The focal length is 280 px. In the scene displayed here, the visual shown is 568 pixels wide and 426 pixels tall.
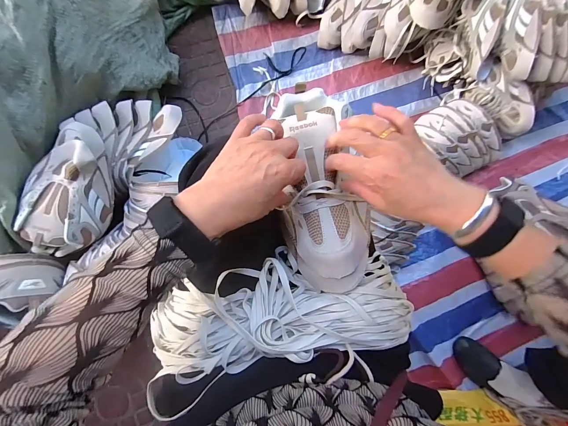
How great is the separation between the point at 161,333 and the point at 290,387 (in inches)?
7.08

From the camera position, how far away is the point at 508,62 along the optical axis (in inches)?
29.04

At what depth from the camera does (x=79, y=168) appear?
53.6 cm

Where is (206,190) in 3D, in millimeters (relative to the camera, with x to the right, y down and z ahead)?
(-66, -19, 237)

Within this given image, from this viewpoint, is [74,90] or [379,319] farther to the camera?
[74,90]

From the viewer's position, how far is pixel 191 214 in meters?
0.225

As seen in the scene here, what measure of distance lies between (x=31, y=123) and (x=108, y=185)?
7.14 inches

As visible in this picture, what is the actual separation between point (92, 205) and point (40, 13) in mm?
370

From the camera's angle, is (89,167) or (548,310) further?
(89,167)

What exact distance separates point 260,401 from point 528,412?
33.72 inches

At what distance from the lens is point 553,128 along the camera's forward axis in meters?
0.995

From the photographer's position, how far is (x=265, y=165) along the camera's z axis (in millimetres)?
260

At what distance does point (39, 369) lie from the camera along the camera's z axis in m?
0.177

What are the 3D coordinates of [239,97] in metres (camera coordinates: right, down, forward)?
(-0.135, -0.352, 0.845)

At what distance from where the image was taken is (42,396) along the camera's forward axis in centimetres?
17.7

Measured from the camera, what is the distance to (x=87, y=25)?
0.585 metres

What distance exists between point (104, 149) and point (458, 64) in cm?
101.6

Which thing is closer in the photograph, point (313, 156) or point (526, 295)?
point (526, 295)

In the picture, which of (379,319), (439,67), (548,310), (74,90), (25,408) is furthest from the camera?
(439,67)

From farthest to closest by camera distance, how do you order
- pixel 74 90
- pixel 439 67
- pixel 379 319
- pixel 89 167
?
pixel 439 67, pixel 74 90, pixel 89 167, pixel 379 319

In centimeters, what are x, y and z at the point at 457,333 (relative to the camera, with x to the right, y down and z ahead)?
(50.7, 35.3, 81.4)

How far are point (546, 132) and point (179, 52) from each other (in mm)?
1269

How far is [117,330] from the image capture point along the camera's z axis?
20.2cm
